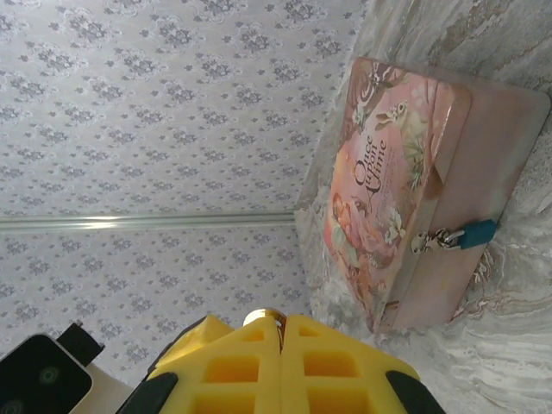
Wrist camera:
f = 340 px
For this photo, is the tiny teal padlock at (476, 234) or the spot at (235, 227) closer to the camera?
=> The tiny teal padlock at (476, 234).
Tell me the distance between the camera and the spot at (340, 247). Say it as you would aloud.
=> Forty-two centimetres.
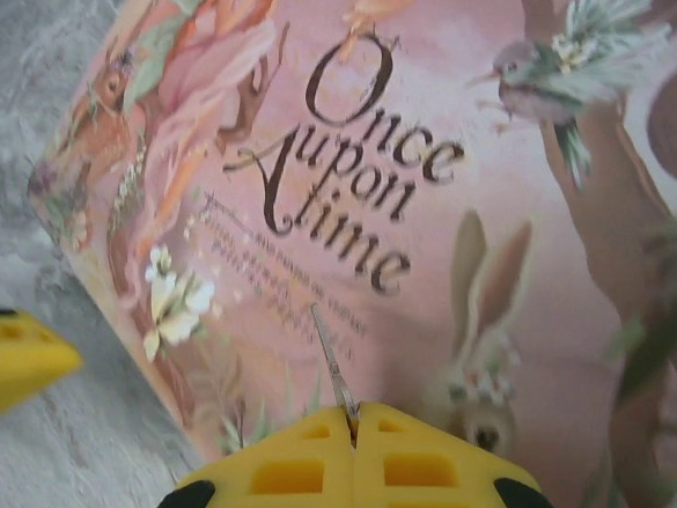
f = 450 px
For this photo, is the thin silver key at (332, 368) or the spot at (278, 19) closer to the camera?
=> The thin silver key at (332, 368).
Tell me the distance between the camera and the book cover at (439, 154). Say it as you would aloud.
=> Ten centimetres.
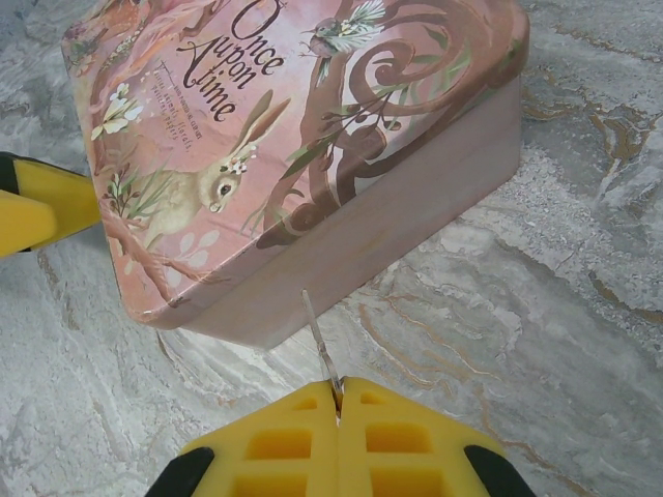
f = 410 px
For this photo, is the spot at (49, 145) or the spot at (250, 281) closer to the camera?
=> The spot at (250, 281).
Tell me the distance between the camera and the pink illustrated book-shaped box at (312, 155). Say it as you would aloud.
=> Fourteen centimetres.
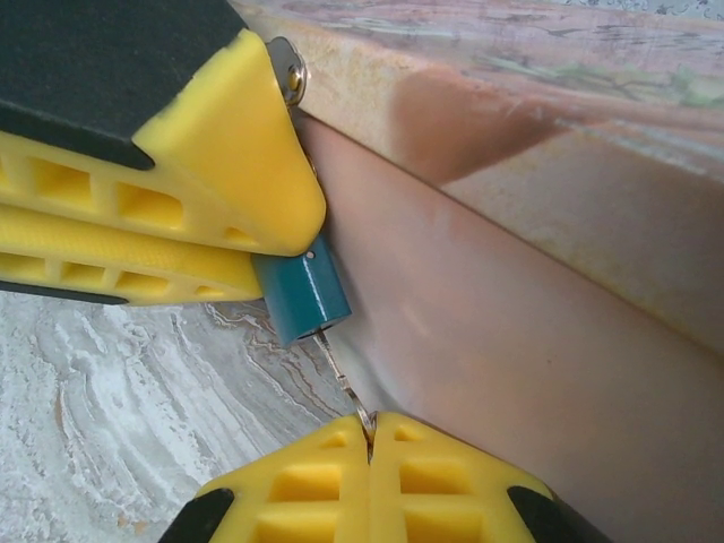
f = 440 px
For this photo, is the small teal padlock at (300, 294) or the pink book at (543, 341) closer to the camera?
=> The pink book.
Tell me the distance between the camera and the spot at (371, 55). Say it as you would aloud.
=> Seven centimetres.
